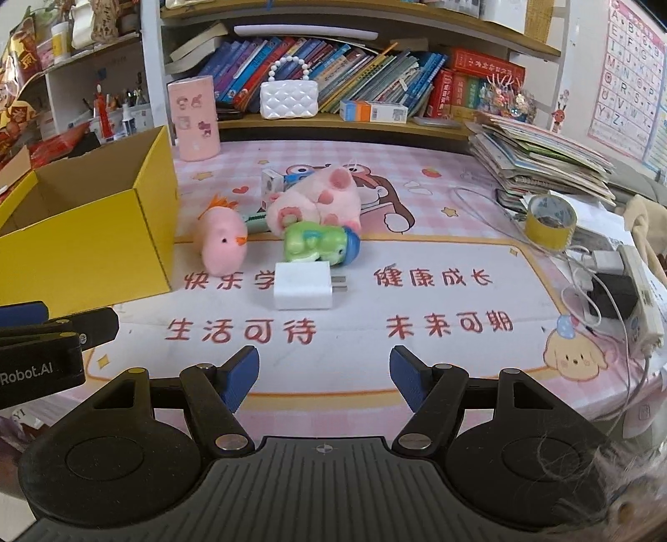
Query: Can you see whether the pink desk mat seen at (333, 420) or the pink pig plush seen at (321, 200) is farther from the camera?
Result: the pink pig plush
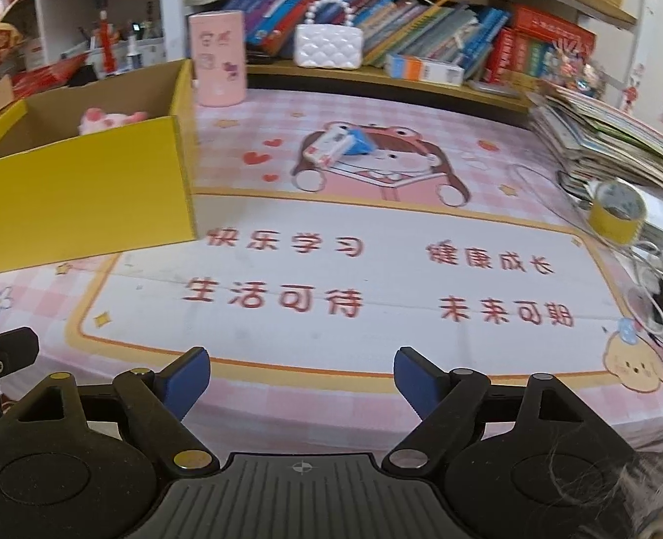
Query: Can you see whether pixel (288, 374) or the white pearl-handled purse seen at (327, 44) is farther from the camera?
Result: the white pearl-handled purse seen at (327, 44)
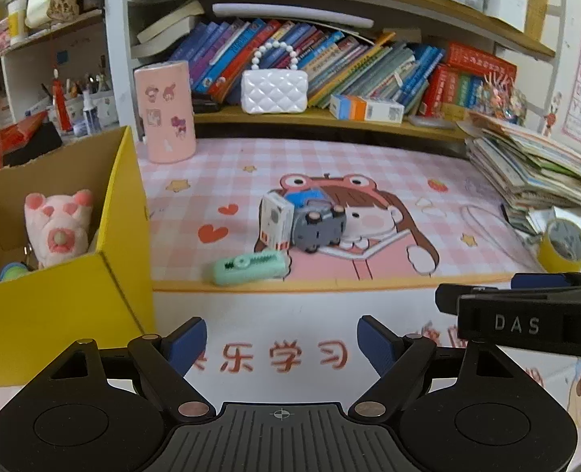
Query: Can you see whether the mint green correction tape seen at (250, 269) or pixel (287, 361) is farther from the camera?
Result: the mint green correction tape seen at (250, 269)
